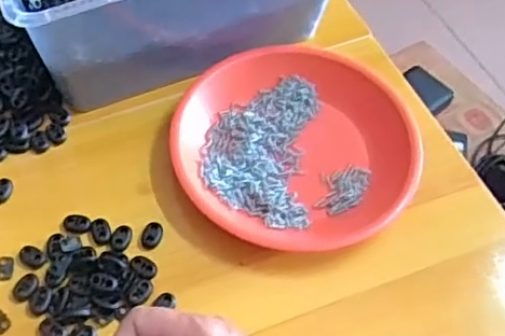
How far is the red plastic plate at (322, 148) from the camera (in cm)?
51.7
